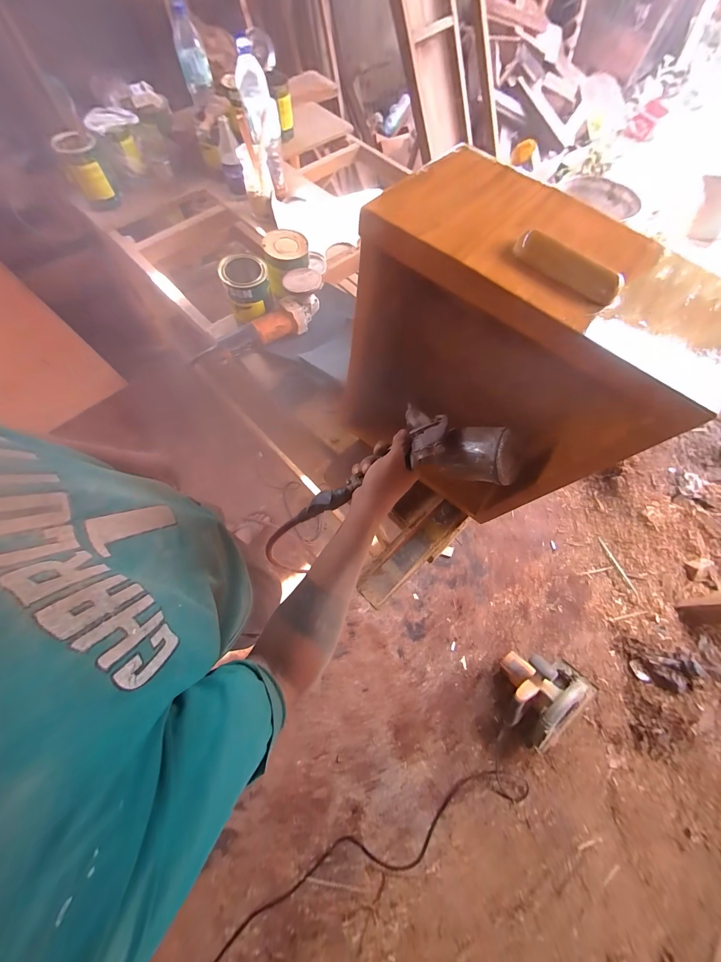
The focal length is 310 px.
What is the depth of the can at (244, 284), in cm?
72.1
